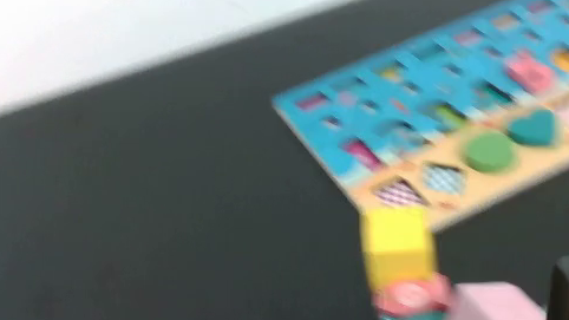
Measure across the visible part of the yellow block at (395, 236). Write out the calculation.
Physical span: about 4.3 cm
Edges: (391, 208), (403, 279)
Span in the image = sqrt((403 - 391)^2 + (279 - 208)^2) = 72 px
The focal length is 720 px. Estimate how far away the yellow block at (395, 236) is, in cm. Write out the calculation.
Depth = focal length * physical span / span in the image = 720 * 4.3 / 72 = 43.0 cm
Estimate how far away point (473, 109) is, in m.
0.55
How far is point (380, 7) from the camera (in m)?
0.71
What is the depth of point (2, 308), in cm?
45.7
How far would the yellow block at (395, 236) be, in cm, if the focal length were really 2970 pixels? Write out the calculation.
Depth = focal length * physical span / span in the image = 2970 * 4.3 / 72 = 177.4 cm
